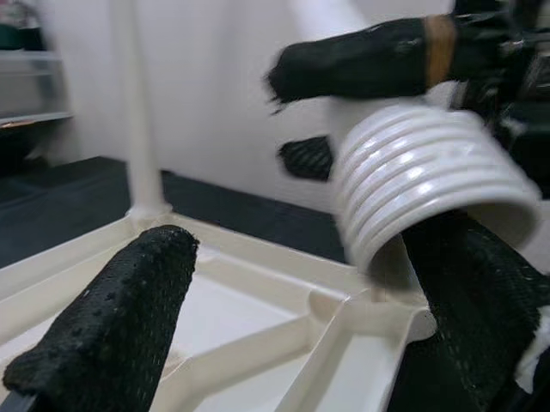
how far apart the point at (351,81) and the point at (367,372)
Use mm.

Around 219 mm

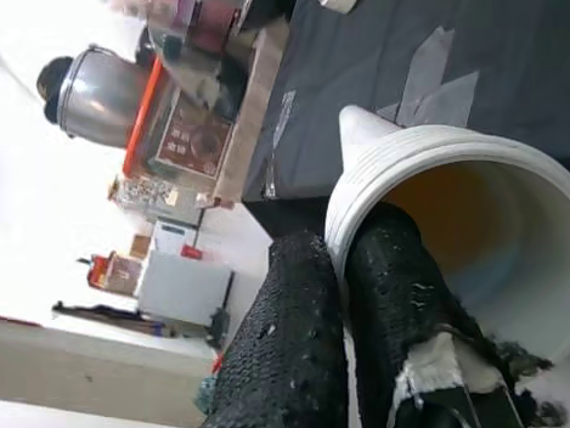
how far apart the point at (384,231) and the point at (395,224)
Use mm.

Around 3 mm

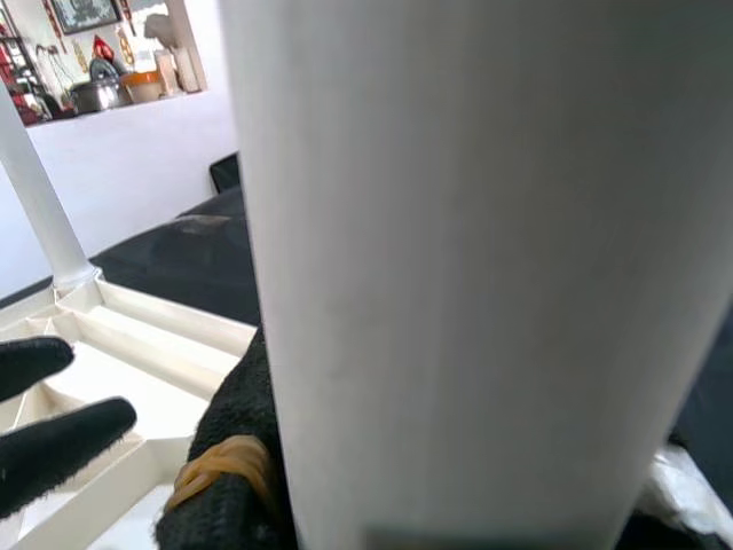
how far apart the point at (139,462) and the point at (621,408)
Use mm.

Around 303 mm

